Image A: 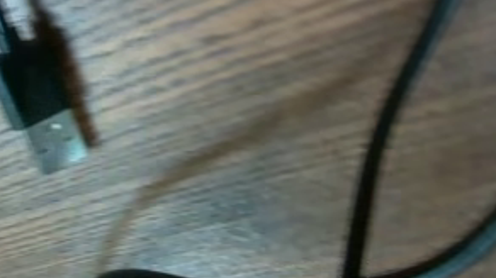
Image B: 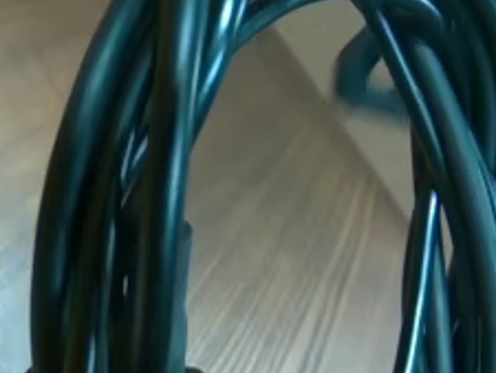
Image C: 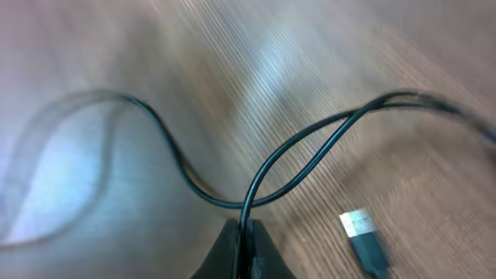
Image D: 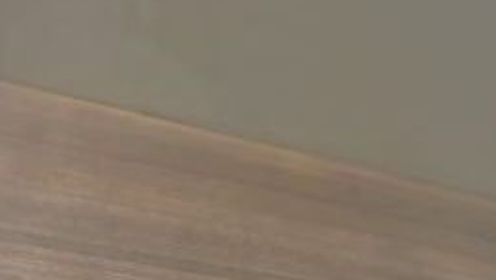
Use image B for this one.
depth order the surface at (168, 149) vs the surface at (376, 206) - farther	The surface at (376, 206).
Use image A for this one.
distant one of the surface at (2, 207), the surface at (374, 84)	The surface at (2, 207).
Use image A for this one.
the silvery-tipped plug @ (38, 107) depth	4 in.
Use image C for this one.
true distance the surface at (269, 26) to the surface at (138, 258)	7 in.
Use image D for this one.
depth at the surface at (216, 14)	23 in.
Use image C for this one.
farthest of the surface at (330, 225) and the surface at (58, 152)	The surface at (58, 152).
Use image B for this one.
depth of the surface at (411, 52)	4 in.
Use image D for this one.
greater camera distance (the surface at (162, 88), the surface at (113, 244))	The surface at (162, 88).
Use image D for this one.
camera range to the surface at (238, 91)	24 in.
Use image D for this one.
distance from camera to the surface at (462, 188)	26 in.
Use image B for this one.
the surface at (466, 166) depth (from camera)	4 in.
